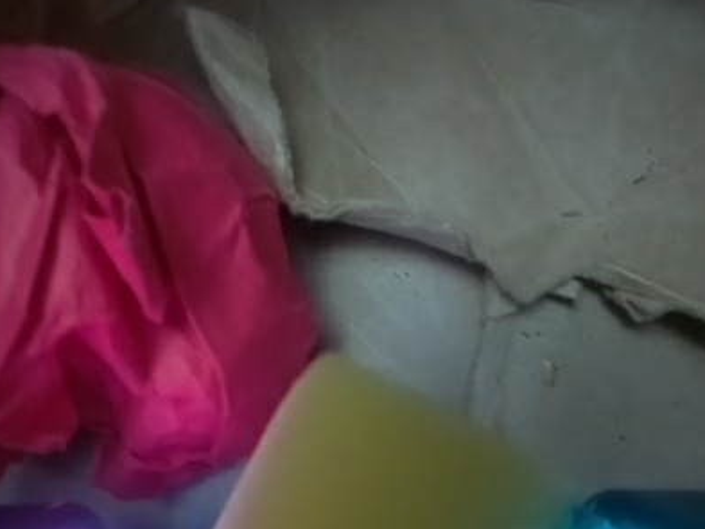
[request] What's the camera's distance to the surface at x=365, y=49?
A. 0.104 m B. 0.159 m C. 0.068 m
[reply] A. 0.104 m
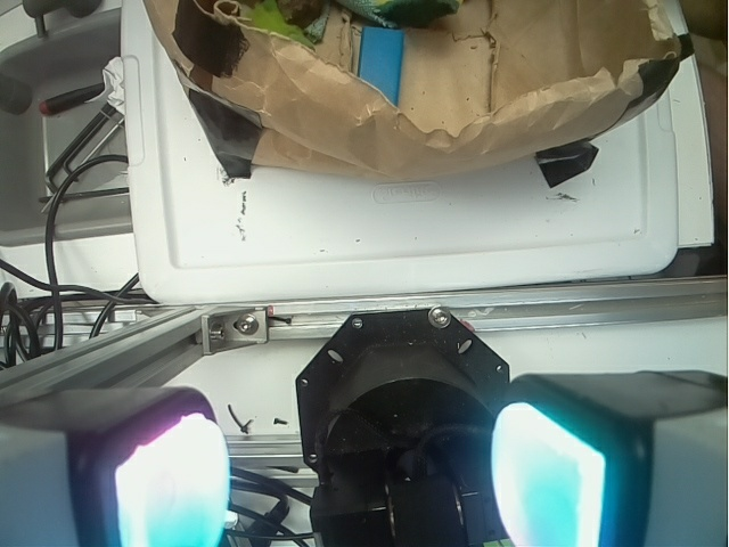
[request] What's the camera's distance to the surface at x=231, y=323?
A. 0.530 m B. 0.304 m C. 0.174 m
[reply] B. 0.304 m
